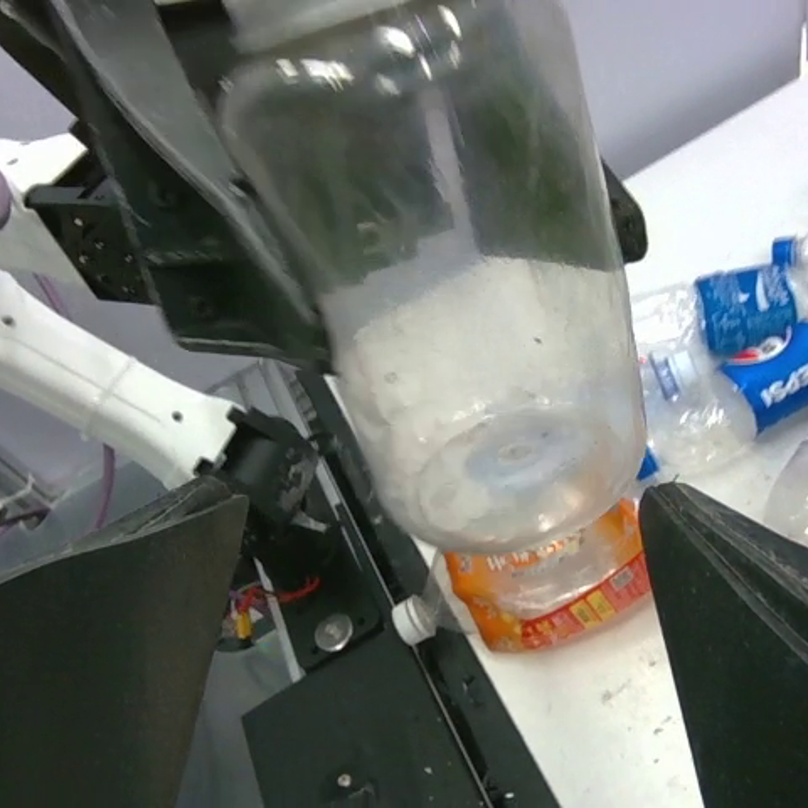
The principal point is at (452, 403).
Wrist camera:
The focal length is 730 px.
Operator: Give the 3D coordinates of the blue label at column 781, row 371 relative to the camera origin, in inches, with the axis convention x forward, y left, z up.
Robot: (20.6, -9.3, 0.9)
